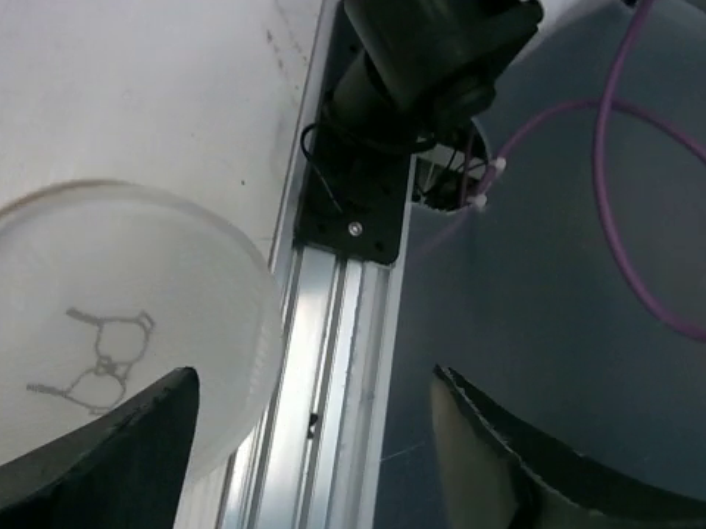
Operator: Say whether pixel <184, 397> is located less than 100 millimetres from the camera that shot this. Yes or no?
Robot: no
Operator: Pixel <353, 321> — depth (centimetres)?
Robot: 36.0 centimetres
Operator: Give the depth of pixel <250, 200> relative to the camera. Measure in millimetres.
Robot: 356 millimetres
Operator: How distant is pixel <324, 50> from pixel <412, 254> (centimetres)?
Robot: 15.6 centimetres
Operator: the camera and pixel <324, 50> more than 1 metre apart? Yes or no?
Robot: no
